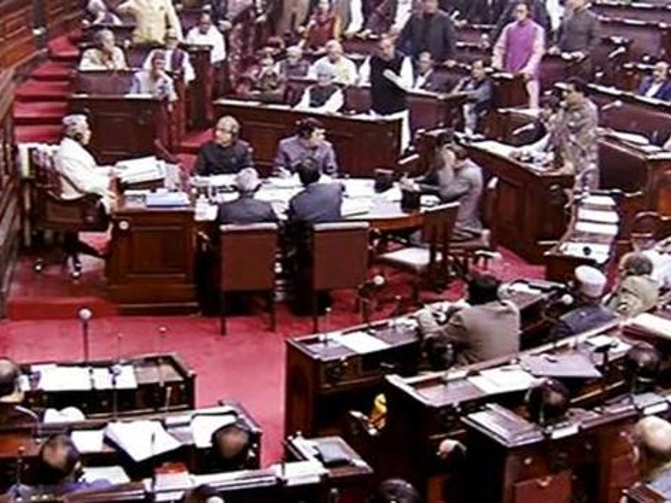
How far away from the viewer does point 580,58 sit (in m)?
16.5

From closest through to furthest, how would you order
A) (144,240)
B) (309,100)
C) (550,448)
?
1. (550,448)
2. (144,240)
3. (309,100)

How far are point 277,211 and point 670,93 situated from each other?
5083 millimetres

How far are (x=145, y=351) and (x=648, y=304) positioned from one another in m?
3.56

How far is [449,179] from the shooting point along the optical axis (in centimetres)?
1166

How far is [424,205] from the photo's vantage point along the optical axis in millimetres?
11408

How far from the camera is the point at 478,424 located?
22.3 feet

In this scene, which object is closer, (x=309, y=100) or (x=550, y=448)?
(x=550, y=448)

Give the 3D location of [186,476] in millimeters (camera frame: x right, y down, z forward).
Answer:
(-641, 972, 6269)

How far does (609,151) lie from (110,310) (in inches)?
196

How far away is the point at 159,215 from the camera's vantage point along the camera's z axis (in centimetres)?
1076

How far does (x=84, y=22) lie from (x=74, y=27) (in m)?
0.30

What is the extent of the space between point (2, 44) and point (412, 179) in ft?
17.3

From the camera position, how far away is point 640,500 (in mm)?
5599

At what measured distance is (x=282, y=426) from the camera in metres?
8.98

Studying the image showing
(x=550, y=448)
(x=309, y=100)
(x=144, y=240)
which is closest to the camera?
(x=550, y=448)

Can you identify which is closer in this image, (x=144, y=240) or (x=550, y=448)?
(x=550, y=448)

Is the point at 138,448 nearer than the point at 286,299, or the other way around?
the point at 138,448

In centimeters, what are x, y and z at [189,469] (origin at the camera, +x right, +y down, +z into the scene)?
(-69, 104, 691)

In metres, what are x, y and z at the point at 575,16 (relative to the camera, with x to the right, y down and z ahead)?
(2.74, -2.69, 16.76)

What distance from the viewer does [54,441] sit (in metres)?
6.26

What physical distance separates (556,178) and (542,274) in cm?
82

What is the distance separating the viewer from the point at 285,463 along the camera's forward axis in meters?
6.48
